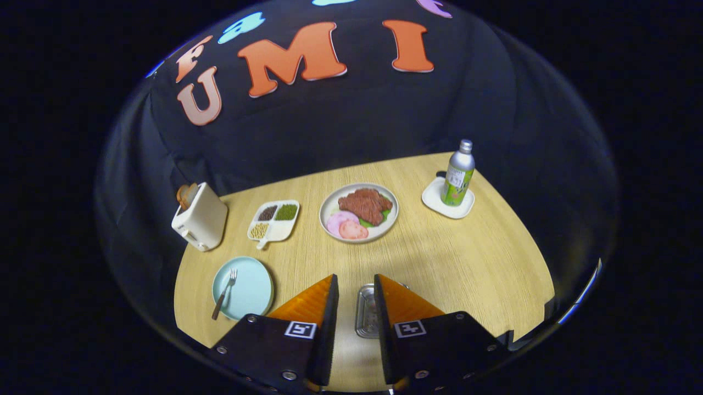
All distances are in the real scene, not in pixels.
Input: Between the point at 331,89 and the point at 312,263, what's the distance? Tell me briefly.
Output: Somewhere around 59.9 cm.
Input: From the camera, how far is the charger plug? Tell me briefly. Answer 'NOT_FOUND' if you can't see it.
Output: NOT_FOUND
Input: Where in the image do you see the pale blue plate, and how far from the camera (in cm)? Answer 'NOT_FOUND' if you can't see it.
Output: 250,285, 34.3 cm
Input: Give a pixel on the table, and its distance along the optical axis in cm. Answer 'NOT_FOUND' if you can't see it.
Output: 467,258, 32.6 cm
Input: Give me the depth of the point at 274,201. Tell me briefly.
Output: Approximately 56.8 cm.
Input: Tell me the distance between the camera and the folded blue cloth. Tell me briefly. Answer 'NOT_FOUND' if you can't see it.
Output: NOT_FOUND
Input: Compute the norm of the vector from the fork at 222,297 to the point at 397,273. Tell me briefly. Answer 'NOT_FOUND' if you can't see it.
Output: About 43.9 cm.
